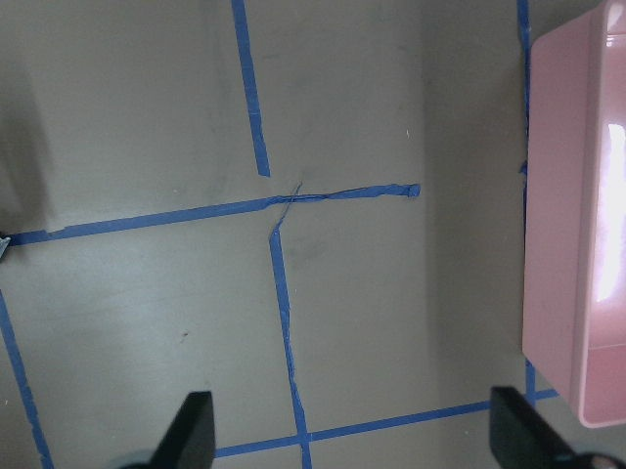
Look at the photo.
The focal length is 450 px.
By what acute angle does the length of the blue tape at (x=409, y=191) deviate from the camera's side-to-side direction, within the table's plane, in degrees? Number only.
6
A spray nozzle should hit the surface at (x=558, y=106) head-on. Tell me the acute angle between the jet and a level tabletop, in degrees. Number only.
3
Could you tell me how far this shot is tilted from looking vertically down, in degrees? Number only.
13
